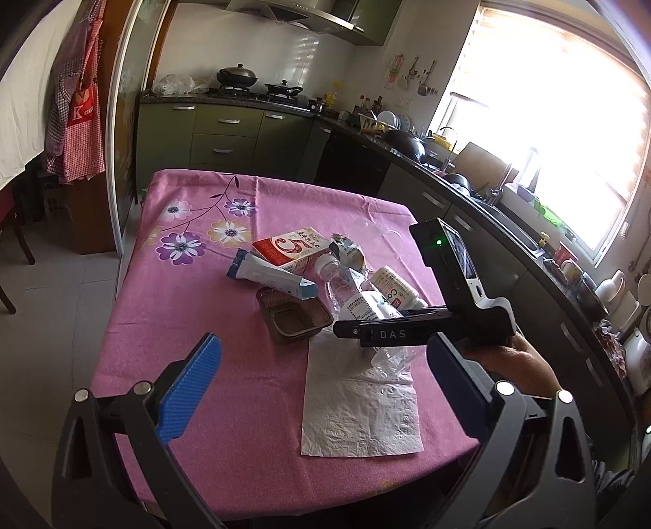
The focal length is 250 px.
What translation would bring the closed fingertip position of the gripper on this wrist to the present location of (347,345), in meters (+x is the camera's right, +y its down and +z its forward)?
(0.028, 0.056, 0.147)

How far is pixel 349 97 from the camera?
74.63 inches

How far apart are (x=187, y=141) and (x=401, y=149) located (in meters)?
1.347

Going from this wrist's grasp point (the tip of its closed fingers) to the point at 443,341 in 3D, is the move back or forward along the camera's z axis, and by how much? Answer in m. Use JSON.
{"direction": "back", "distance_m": 0.034}

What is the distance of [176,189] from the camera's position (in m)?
0.412

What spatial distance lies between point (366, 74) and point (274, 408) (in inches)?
95.94

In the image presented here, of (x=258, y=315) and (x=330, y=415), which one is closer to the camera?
(x=330, y=415)

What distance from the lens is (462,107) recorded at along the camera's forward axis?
1.266m

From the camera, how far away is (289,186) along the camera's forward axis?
511 mm

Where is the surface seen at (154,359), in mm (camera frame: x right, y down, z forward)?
(-159, 88, 186)

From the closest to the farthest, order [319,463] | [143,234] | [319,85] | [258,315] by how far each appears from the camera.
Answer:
[319,463], [258,315], [143,234], [319,85]

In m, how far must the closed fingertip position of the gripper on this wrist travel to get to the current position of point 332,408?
0.131

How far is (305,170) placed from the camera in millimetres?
1806

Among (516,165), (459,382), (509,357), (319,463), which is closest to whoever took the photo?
(459,382)

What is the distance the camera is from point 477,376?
0.234 feet

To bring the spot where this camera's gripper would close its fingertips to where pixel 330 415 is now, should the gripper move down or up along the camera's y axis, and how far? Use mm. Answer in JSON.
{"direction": "down", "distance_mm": 106}

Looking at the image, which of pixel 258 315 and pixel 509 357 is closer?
pixel 509 357

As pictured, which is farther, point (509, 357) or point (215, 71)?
point (215, 71)

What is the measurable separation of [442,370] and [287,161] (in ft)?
6.349

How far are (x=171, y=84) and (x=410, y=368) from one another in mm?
2048

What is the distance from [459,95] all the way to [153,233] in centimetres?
189.3

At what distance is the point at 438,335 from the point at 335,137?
1.615m

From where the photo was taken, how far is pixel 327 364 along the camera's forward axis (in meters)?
0.251

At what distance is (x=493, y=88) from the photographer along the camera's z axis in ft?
3.351

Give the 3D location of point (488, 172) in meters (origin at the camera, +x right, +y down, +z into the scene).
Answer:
(0.932, -0.533, 1.115)

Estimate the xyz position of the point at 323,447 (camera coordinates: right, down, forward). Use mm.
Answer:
(0, 160, 179)

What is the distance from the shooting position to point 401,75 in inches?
59.15
